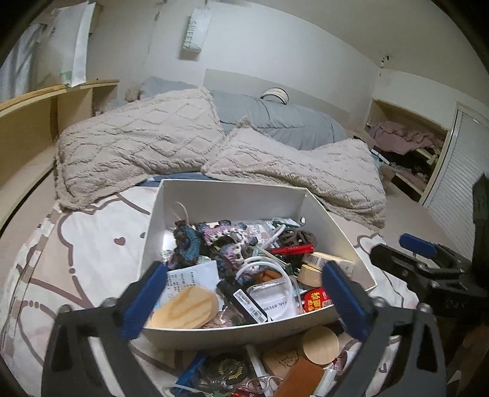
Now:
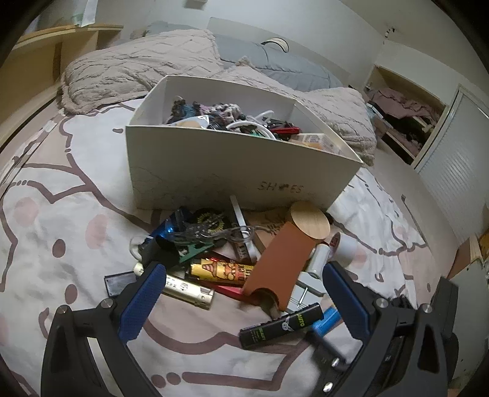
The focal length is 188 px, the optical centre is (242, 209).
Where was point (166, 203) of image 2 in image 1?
[186, 350]
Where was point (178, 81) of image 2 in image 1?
[176, 185]
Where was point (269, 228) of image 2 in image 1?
[282, 360]
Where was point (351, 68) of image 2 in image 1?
[351, 107]
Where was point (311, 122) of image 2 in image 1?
[325, 222]
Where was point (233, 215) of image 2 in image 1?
[250, 363]
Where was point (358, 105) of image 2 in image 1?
[365, 161]
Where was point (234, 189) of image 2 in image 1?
[250, 341]
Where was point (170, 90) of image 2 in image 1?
[169, 197]
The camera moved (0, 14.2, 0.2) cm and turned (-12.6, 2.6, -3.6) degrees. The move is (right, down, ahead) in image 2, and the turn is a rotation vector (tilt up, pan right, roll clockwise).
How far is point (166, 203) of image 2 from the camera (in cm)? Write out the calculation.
In image 1: (186, 350)
Lens distortion: too large to triangulate
Estimated depth ≈ 21.5 cm
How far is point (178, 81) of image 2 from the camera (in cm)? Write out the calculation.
In image 1: (176, 185)
Lens distortion: too large to triangulate
Estimated depth ≈ 30.2 cm
